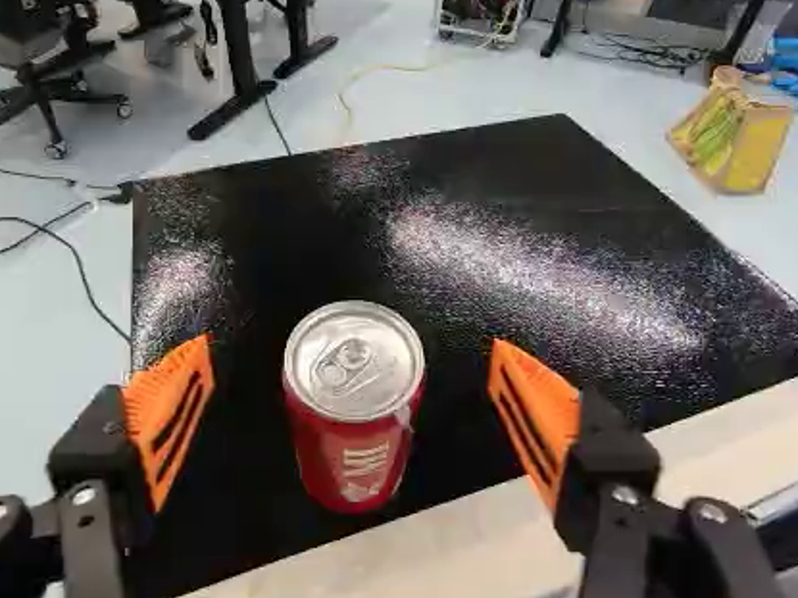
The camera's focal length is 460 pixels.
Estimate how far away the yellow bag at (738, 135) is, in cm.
180.6
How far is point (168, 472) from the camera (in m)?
0.119
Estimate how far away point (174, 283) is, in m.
0.342
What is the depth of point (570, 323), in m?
0.319
